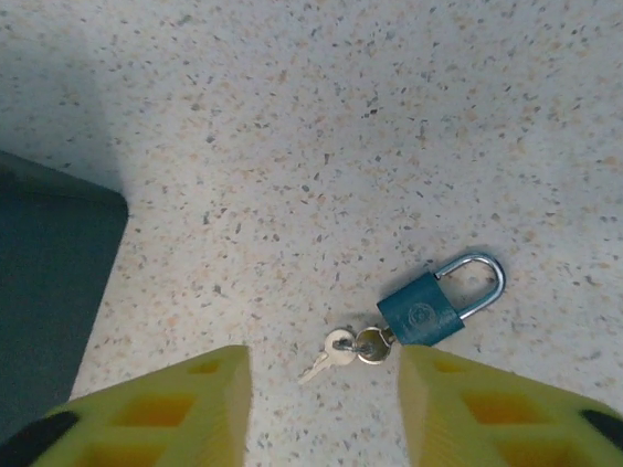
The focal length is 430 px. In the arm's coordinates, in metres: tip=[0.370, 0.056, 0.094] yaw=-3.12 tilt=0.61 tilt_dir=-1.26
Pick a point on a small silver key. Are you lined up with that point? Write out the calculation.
Small silver key: pixel (327, 357)
Going straight down, the gripper lands at: (365, 316)
Offset right in the picture ≈ -0.015 m
Offset up in the picture ≈ -0.017 m
Picture right, in the arm's axes = (cos(yaw), sin(yaw)) = (cos(-3.12), sin(-3.12)) = (-1.000, -0.022)
Picture up, in the arm's axes = (-sin(yaw), cos(yaw)) = (0.022, -1.000)
Move = offset right × picture right + offset up × picture up = -0.015 × (-1.000, -0.022) + (-0.017) × (0.022, -1.000) = (0.015, 0.017) m
New position = tip + move = (0.370, 0.056) + (0.015, 0.017) = (0.385, 0.073) m
Distance to move = √(0.015² + 0.017²) = 0.023 m
Lined up (within 0.02 m)? 0.023 ≥ 0.02, so no
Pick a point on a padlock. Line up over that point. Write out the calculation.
Padlock: pixel (422, 314)
Going straight down, the gripper lands at: (365, 316)
Offset right in the picture ≈ 0.023 m
Offset up in the picture ≈ 0.003 m
Picture right, in the arm's axes = (cos(yaw), sin(yaw)) = (cos(-3.12), sin(-3.12)) = (-1.000, -0.022)
Picture up, in the arm's axes = (-sin(yaw), cos(yaw)) = (0.022, -1.000)
Move = offset right × picture right + offset up × picture up = 0.023 × (-1.000, -0.022) + 0.003 × (0.022, -1.000) = (-0.023, -0.004) m
New position = tip + move = (0.370, 0.056) + (-0.023, -0.004) = (0.347, 0.052) m
Distance to move = √((-0.023)² + (-0.004)²) = 0.023 m
Lined up already (within 0.02 m)? 0.023 ≥ 0.02, so no
